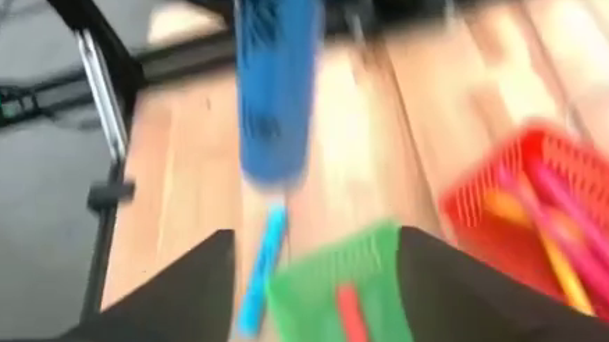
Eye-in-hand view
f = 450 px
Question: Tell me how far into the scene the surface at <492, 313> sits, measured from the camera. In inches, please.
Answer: 2.7 inches

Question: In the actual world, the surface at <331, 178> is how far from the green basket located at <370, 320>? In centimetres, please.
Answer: 14.7 centimetres

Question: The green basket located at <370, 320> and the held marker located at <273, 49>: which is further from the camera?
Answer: the green basket

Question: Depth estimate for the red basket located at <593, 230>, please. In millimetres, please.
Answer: 346 millimetres

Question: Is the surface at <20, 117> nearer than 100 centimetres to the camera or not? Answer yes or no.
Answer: yes

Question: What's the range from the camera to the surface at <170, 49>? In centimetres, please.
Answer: 62.8 centimetres

